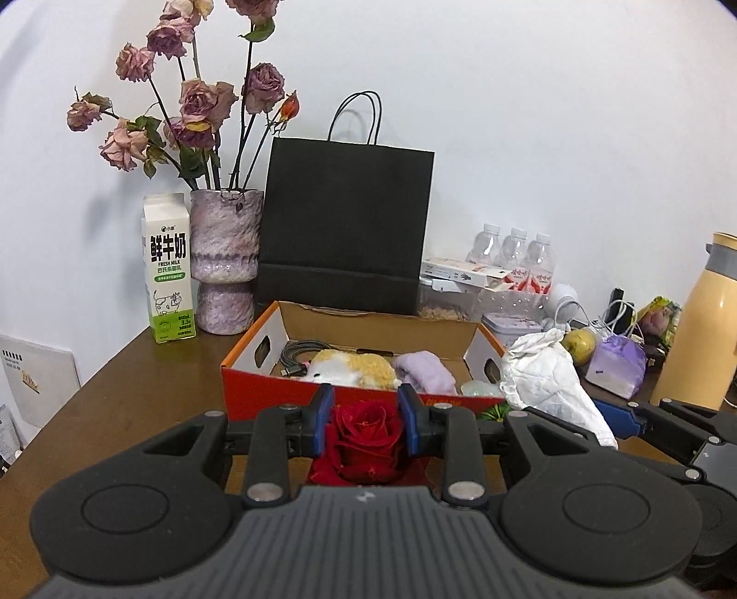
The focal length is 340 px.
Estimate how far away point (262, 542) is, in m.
0.04
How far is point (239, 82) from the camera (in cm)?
51.3
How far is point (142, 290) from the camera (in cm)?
61.7
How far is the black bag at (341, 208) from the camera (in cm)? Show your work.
True size ≈ 24.7 cm
Edge pixels: (264, 200), (426, 218)
Apparent size = √((426 - 264)² + (218 - 200)²) = 163 px
Depth = focal length × true size / apparent size = 340 × 24.7 / 163 = 51.5 cm
